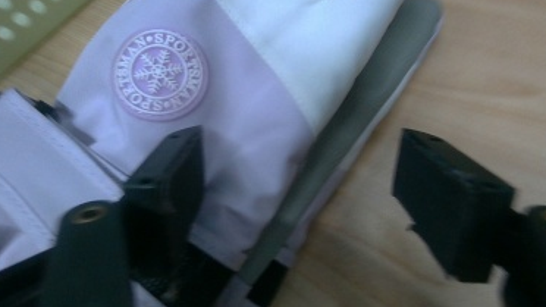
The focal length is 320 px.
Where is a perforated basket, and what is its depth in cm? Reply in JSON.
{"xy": [16, 5], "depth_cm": 22.4}
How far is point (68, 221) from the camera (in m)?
0.062
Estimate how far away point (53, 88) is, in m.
0.218
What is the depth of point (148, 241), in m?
0.069
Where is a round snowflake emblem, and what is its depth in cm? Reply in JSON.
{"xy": [159, 74], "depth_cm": 9.1}
